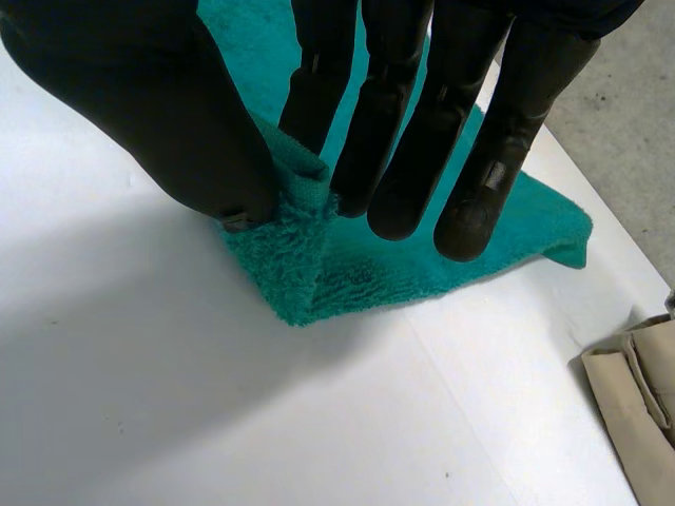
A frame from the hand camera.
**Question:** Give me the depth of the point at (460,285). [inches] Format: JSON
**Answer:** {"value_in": 9.9}

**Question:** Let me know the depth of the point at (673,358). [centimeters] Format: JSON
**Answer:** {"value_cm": 23.5}

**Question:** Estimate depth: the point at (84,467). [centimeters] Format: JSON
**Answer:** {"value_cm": 10.9}

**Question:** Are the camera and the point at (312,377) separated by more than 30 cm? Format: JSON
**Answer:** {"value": false}

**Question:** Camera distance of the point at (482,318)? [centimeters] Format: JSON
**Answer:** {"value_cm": 24.8}

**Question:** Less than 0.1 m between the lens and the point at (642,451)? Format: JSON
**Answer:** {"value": false}

